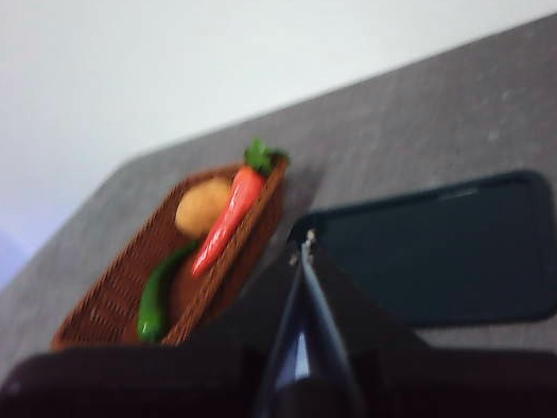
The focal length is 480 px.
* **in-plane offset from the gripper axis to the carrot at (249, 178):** 0.062 m to the left; 0.151 m down
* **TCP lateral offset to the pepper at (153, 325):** 0.149 m to the left
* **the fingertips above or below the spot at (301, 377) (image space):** above
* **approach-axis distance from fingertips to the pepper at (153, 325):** 0.283 m
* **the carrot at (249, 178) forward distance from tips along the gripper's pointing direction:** 0.415 m
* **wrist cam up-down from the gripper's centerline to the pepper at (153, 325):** 0.253 m down
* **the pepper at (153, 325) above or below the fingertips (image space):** below
